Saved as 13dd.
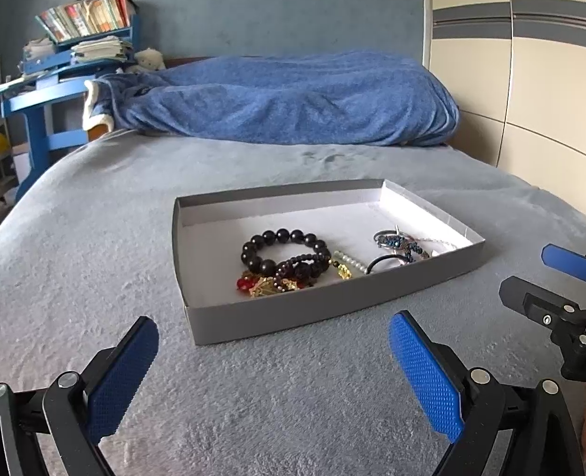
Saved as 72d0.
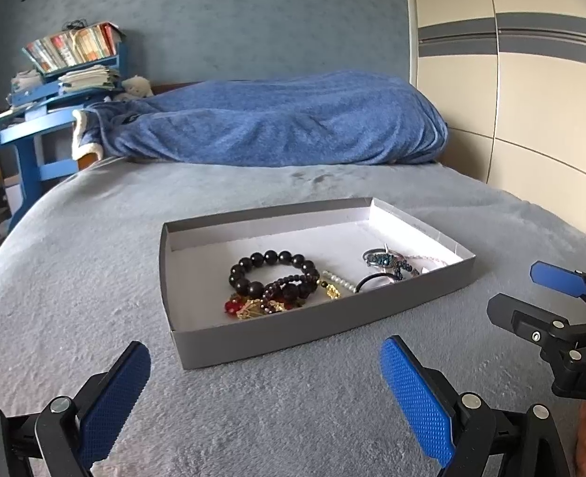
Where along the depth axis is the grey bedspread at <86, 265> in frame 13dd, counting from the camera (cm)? Roughly 23.6 centimeters.
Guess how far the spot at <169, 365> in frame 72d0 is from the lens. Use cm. Roughly 16.9 centimeters.
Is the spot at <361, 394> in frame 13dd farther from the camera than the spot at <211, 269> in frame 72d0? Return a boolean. False
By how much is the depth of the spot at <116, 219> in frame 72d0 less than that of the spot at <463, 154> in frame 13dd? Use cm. 52.8 centimeters.
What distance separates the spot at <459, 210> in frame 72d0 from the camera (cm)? Roughly 54.2 centimeters.
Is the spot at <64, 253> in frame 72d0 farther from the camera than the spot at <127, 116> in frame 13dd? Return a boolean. False
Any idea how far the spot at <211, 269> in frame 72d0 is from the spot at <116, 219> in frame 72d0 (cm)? Roughly 24.8 centimeters.
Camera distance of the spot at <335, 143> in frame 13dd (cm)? Roughly 93.4 centimeters.
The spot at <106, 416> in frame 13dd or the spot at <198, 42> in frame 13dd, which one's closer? The spot at <106, 416> in frame 13dd.
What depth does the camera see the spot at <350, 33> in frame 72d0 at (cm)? Roughly 157.0 centimeters.
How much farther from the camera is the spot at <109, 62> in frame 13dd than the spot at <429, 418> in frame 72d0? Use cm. 81.1 centimeters.
